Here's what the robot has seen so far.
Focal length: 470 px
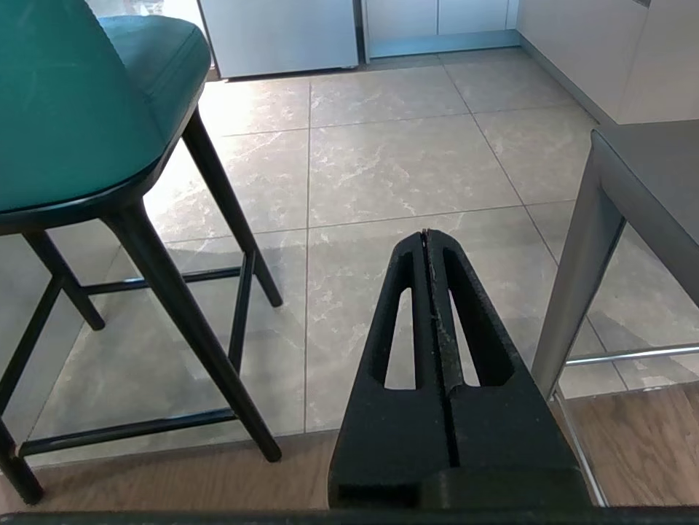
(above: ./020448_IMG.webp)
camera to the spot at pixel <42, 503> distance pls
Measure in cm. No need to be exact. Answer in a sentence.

The camera is 82 cm from the spot at pixel <42, 503>.

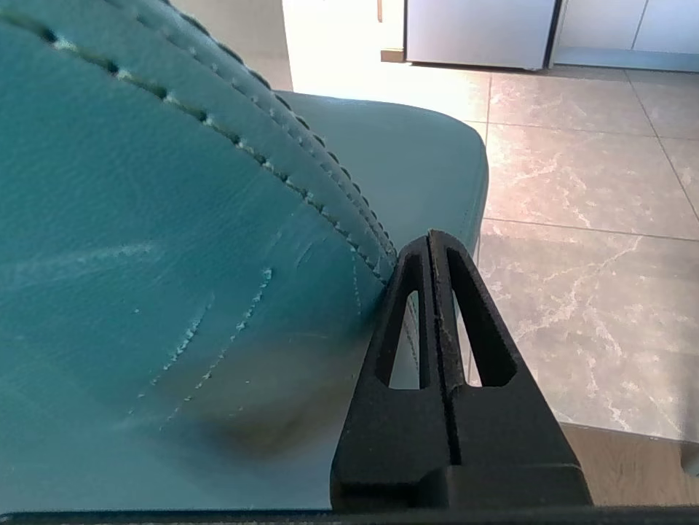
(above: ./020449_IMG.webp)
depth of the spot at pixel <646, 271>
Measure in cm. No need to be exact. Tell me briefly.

About 110 cm from the camera.

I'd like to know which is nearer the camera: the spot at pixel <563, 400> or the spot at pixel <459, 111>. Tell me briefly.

the spot at pixel <563, 400>

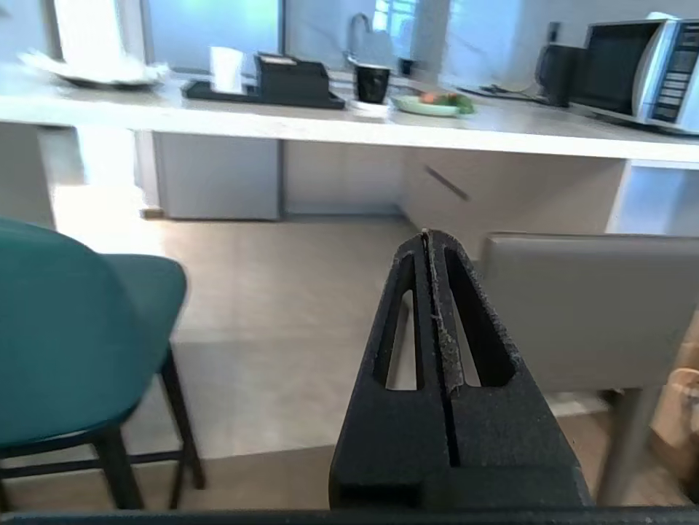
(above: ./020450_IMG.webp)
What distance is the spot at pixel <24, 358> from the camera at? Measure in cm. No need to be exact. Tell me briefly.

49 cm or so.

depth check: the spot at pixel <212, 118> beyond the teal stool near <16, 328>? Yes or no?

Yes

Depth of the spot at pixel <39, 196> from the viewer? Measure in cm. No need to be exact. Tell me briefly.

Approximately 138 cm.

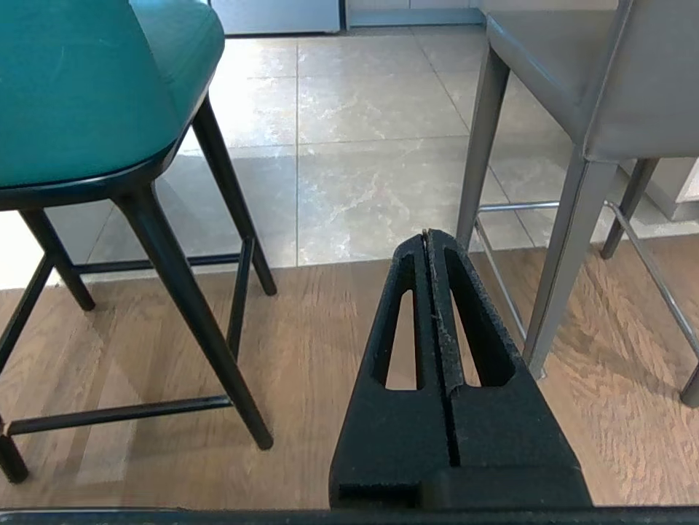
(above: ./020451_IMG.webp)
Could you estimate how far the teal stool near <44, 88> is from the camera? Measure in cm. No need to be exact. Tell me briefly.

About 38 cm.

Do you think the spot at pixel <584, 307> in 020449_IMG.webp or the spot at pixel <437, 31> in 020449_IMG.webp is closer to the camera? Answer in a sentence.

The nearer one is the spot at pixel <584, 307> in 020449_IMG.webp.

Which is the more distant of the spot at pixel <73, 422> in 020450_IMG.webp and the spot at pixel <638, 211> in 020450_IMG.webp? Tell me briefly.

Farther: the spot at pixel <638, 211> in 020450_IMG.webp

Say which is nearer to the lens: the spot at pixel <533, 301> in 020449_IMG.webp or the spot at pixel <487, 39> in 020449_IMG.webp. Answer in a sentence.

The spot at pixel <533, 301> in 020449_IMG.webp is in front.

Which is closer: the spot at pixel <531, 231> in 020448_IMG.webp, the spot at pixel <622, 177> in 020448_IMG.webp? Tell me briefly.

Closer: the spot at pixel <622, 177> in 020448_IMG.webp

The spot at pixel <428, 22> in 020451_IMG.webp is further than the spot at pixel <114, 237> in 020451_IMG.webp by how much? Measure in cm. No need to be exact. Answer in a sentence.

It's 122 cm farther away.

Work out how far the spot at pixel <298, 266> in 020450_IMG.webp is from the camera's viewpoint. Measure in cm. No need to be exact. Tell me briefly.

226 cm from the camera.

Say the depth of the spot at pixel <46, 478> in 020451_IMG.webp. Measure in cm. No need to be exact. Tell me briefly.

Maybe 82 cm.

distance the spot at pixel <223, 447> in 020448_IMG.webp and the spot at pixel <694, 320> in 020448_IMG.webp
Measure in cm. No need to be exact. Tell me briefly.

About 97 cm, straight-line.

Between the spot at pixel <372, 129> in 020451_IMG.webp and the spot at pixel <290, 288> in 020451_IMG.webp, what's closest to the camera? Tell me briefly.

Closer: the spot at pixel <290, 288> in 020451_IMG.webp

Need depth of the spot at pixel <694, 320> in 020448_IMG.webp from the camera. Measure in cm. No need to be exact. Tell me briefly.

Estimated at 92 cm.

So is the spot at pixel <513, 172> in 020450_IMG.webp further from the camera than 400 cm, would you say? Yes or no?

No

